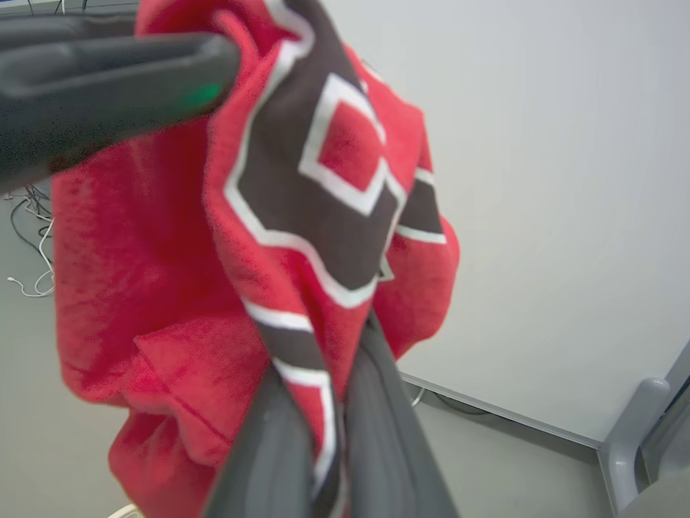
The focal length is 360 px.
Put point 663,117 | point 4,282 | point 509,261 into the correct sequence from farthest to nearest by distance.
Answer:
point 4,282, point 509,261, point 663,117

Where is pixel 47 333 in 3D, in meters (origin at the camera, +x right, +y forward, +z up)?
(-0.739, 0.831, -0.185)

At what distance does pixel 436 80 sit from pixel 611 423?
2.090 feet

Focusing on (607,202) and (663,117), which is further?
(607,202)

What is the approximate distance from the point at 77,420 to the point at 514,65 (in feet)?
3.094

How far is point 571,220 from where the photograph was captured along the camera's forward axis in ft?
1.662

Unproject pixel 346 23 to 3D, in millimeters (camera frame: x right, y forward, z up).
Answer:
(1, 521, 354)

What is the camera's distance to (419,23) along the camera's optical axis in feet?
1.590

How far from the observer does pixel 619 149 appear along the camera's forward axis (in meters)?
0.454

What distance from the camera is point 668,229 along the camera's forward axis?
1.527 feet

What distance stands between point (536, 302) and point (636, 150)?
252mm

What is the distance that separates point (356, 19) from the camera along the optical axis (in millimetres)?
513

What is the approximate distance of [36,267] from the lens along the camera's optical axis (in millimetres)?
1082

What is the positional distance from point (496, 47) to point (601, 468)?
70.9 cm

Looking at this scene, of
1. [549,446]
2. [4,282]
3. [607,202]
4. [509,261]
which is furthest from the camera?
[4,282]

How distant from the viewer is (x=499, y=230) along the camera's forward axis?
21.69 inches

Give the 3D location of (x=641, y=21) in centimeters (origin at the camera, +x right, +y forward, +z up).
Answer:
(34.6, 39.7, 27.6)

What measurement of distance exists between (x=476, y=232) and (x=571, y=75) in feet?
0.785

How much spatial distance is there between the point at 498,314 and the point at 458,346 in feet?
0.334

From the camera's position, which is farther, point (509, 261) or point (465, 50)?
point (509, 261)

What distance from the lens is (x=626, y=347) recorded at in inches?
21.38

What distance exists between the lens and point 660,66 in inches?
15.98

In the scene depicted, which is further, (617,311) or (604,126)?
(617,311)
